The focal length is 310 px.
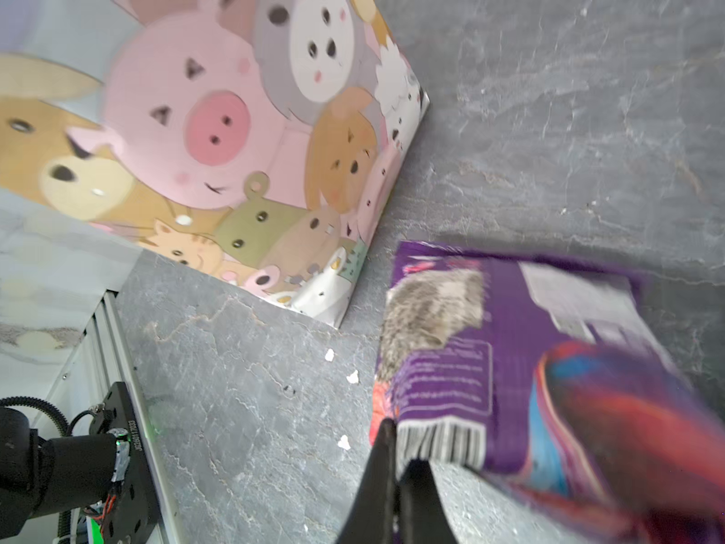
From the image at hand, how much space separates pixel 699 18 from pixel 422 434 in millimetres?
266

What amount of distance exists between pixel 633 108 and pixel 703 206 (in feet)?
0.225

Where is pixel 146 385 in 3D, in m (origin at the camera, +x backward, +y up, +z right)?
(-0.423, -0.132, -0.266)

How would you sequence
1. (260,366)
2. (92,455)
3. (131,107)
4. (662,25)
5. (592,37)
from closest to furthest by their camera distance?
(131,107), (662,25), (592,37), (260,366), (92,455)

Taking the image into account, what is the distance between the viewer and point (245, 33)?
11.0cm

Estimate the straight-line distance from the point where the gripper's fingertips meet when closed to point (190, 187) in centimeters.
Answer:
11.5

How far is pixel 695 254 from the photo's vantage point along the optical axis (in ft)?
0.431

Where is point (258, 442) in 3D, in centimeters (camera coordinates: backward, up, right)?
(-27.7, -13.4, -8.5)

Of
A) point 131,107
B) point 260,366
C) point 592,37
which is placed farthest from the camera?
point 260,366

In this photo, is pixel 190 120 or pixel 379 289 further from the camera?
pixel 379 289

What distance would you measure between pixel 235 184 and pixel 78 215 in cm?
5.6

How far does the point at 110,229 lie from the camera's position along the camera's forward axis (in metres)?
0.137

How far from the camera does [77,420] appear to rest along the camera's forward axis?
17.47 inches

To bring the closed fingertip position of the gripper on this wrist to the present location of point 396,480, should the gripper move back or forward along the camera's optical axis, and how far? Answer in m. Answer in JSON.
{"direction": "back", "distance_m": 0.025}

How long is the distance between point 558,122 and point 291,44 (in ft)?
0.564

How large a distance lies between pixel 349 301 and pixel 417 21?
0.278 m

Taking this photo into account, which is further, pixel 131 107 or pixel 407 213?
pixel 407 213

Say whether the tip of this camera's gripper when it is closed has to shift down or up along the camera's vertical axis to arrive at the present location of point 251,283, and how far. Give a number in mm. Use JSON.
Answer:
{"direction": "up", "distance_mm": 42}

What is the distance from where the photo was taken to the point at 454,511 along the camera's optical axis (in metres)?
0.170

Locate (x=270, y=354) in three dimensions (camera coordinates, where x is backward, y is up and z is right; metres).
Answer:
(-0.297, -0.071, -0.082)

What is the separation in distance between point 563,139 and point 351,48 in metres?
0.142

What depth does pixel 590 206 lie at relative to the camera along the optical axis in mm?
165

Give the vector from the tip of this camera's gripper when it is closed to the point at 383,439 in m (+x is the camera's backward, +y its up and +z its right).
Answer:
(0.012, 0.005, -0.004)

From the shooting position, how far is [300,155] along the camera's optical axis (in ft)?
0.488

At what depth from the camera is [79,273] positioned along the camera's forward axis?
565 mm

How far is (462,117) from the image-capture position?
9.35 inches
